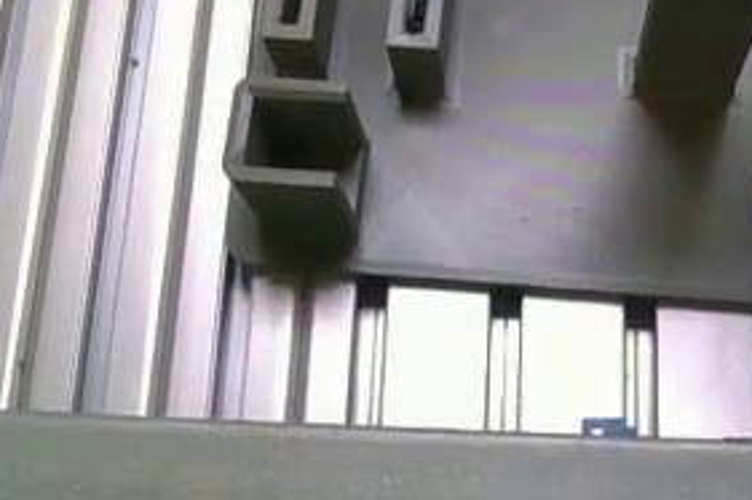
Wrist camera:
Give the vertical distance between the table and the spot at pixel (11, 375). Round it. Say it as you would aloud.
Zero centimetres.
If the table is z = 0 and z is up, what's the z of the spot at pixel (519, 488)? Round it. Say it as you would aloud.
Seventeen centimetres.
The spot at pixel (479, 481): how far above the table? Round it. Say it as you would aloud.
Seventeen centimetres.
